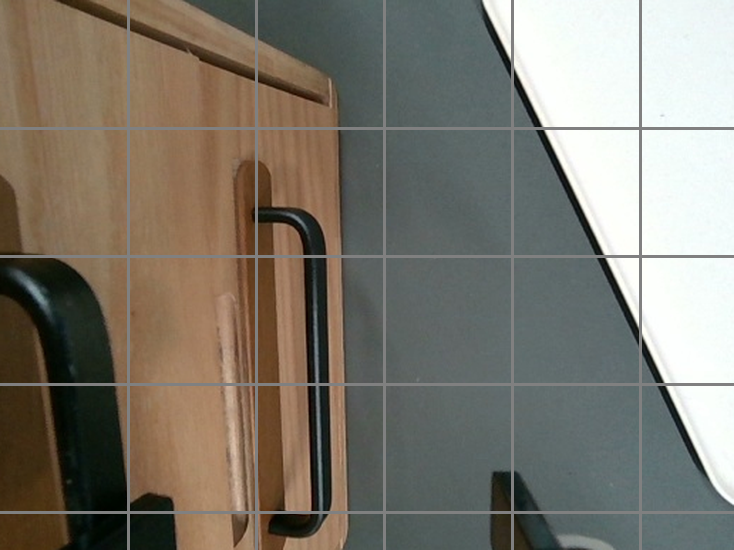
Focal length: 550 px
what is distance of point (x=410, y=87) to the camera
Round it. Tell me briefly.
About 35 cm from the camera.
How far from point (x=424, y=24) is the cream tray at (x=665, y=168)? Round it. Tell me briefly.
Roughly 17 cm.
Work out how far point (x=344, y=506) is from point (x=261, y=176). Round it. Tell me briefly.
Roughly 27 cm.
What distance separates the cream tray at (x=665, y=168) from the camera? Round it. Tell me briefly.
The depth is 32 cm.
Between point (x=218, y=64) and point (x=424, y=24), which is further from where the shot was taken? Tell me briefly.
Point (x=424, y=24), I'd say.
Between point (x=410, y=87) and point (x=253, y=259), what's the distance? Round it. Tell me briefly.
Approximately 17 cm.
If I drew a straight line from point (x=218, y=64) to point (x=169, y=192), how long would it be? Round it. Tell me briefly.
It comes to 7 cm.
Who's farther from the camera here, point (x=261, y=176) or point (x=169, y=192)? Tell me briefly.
Point (x=261, y=176) sits farther back.
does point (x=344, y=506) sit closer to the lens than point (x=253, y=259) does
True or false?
false
